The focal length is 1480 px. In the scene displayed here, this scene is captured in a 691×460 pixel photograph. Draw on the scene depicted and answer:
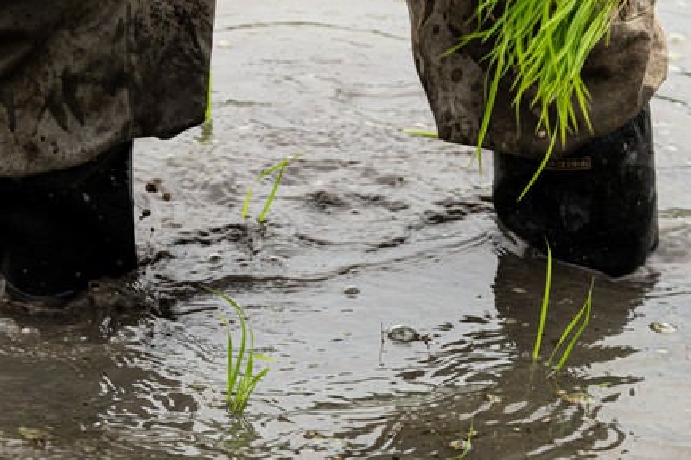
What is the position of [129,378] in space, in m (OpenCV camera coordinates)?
(-0.40, 0.28, 2.75)

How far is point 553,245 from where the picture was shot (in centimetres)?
328

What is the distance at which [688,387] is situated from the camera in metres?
2.82

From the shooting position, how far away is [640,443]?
2.63 meters

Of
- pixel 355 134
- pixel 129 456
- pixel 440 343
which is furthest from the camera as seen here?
pixel 355 134

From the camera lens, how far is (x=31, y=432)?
8.32ft

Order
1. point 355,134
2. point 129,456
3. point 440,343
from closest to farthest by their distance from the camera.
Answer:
point 129,456 → point 440,343 → point 355,134

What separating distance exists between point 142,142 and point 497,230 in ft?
3.25

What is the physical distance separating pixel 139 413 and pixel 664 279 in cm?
124

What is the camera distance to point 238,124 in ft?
12.7

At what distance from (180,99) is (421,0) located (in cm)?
52

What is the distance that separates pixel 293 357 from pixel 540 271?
2.24 feet

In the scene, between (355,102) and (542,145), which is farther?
(355,102)

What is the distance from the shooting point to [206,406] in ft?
8.73

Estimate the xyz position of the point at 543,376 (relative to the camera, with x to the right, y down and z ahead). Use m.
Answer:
(0.38, 0.28, 2.86)

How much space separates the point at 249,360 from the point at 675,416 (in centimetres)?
79

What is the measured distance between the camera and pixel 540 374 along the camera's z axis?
2.87m

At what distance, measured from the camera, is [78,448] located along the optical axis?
2500 millimetres

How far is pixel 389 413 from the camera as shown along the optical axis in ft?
8.82

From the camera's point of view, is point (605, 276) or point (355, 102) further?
point (355, 102)

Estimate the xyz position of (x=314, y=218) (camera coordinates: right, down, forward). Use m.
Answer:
(-0.07, -0.03, 3.42)

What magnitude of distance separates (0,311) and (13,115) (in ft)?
1.29

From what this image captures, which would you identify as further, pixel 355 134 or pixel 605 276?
pixel 355 134
